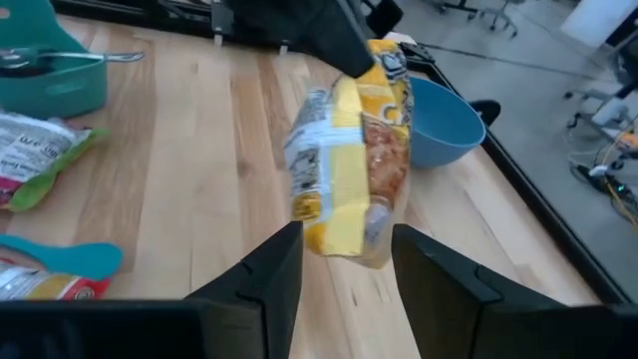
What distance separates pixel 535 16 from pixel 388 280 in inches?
250.20

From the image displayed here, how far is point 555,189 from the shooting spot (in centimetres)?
223.0

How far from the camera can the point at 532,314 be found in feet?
0.151

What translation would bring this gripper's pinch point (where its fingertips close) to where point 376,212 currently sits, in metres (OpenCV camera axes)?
(0.011, -0.007, 0.010)

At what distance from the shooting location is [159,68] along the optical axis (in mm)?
439

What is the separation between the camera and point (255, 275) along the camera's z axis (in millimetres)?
68

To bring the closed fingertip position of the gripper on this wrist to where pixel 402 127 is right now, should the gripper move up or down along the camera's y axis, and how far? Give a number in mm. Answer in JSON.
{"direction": "up", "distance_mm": 42}

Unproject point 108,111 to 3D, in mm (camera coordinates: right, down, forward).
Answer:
(-236, -79, 361)

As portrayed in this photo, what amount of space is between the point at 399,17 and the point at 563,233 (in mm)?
371

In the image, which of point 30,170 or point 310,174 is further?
point 30,170

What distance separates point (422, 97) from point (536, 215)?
0.764ft

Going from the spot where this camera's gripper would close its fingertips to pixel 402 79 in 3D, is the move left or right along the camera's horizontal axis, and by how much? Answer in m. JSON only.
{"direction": "right", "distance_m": 0.029}

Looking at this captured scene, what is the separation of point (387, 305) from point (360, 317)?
0.031 metres

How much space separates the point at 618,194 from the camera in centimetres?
233.9

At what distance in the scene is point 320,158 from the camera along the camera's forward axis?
127mm

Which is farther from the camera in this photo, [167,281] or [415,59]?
[415,59]

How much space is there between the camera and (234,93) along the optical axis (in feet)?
1.472

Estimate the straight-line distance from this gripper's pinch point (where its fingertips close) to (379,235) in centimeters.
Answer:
1.5

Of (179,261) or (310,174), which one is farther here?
(179,261)

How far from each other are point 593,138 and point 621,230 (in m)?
1.240

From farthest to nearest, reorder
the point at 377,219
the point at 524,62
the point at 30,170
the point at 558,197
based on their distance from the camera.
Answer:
the point at 524,62, the point at 558,197, the point at 30,170, the point at 377,219

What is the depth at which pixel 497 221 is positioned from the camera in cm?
42.1

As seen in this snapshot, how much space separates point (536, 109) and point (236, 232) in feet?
11.859

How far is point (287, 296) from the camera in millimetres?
81

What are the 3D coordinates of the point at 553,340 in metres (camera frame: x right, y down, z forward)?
(0.031, 0.021, 0.043)

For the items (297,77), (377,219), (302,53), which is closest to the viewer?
(377,219)

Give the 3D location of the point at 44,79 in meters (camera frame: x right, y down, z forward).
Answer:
(-0.250, -0.093, 0.293)
